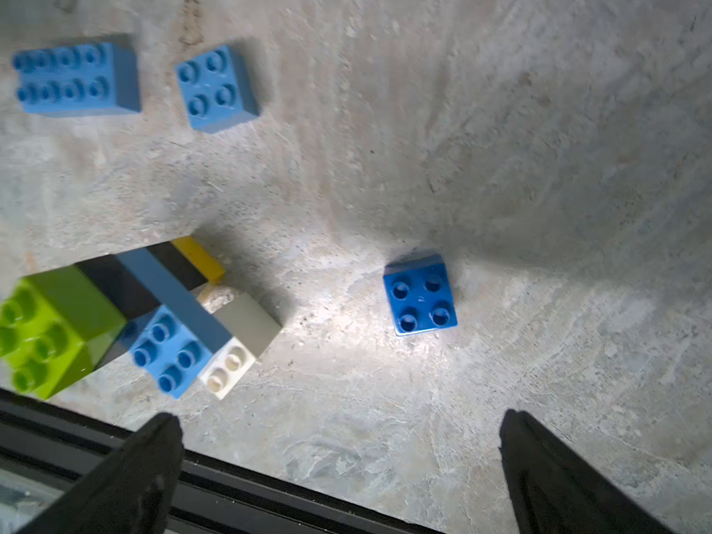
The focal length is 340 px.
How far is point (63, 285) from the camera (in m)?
0.135
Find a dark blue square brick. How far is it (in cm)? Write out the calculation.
Pixel: (414, 281)
Edges: (389, 303), (450, 289)
Size in pixels = sqrt((450 - 389)**2 + (303 - 289)**2) = 63 px
True size ~ 3.1 cm
Depth = focal length * true size / size in pixels = 340 * 3.1 / 63 = 16.7 cm
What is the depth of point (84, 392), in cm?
23.6
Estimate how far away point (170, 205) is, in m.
0.205
